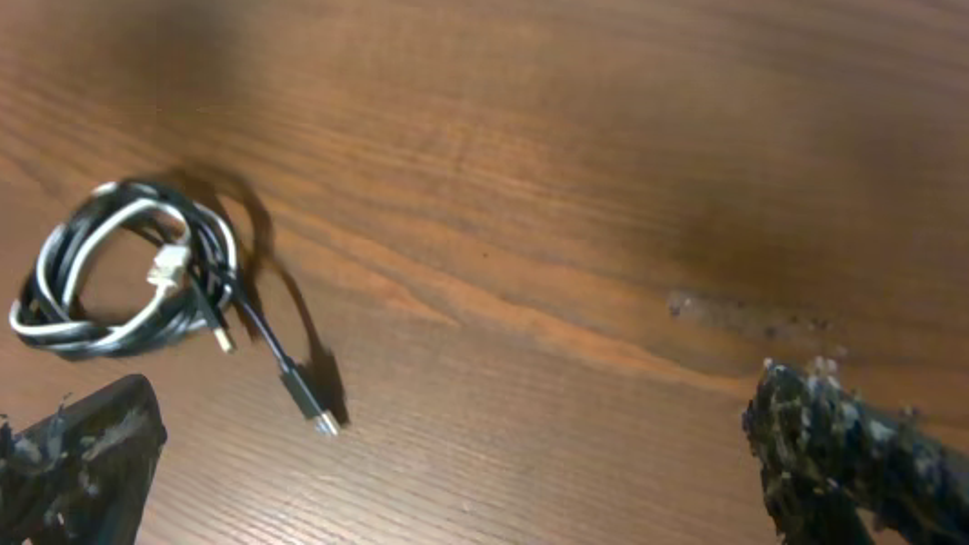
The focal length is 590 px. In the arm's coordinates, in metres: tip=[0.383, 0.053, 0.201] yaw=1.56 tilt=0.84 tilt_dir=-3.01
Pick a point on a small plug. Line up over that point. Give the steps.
Small plug: pixel (315, 411)
Spot straight below the gripper: (509, 452)
Offset right in the image ≈ -0.095 m
Offset up in the image ≈ 0.019 m
Image right, in the arm's axes = (cos(yaw), sin(yaw)) = (cos(1.56), sin(1.56)) = (0.011, 1.000)
Image up, in the arm's axes = (-sin(yaw), cos(yaw)) = (-1.000, 0.011)
Move = offset right × image right + offset up × image up = -0.095 × (0.011, 1.000) + 0.019 × (-1.000, 0.011) = (-0.020, -0.095) m
New position = tip + move = (0.383, 0.053) + (-0.020, -0.095) = (0.363, -0.042) m
Distance to move = √((-0.020)² + (-0.095)²) = 0.097 m
Lined up already (within 0.02 m)? 0.097 ≥ 0.02, so no
